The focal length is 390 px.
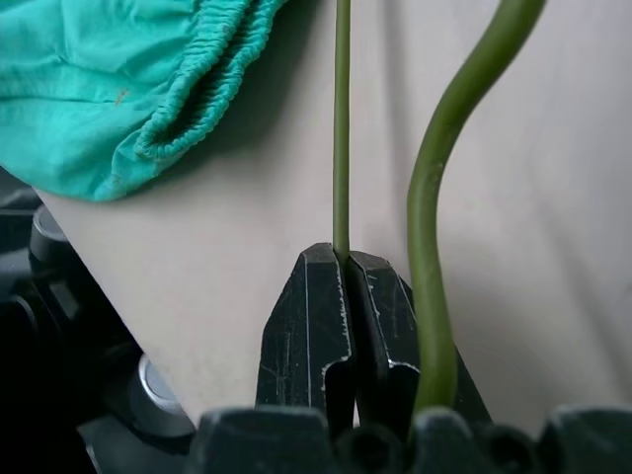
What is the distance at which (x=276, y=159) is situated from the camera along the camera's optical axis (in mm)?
138

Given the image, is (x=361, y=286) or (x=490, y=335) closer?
(x=361, y=286)

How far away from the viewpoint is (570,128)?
0.099 metres

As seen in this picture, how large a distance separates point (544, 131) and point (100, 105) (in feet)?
0.576

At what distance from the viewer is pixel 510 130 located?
106mm

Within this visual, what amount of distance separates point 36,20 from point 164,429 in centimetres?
29.7

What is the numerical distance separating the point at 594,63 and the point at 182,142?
125 mm

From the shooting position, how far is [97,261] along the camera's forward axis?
0.639 ft

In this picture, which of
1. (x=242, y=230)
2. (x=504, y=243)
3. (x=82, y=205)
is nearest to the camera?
(x=504, y=243)

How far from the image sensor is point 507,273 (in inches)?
4.12

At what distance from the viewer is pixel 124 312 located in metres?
0.184

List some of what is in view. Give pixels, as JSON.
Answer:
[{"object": "wire", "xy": [342, 118]}]

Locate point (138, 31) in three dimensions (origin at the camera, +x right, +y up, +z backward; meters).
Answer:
(-0.070, 0.082, -0.153)

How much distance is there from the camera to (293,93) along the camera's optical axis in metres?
0.136

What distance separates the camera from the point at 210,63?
0.132m

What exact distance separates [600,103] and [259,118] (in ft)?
0.336

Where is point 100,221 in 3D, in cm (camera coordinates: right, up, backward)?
(-10.8, 0.7, -19.3)
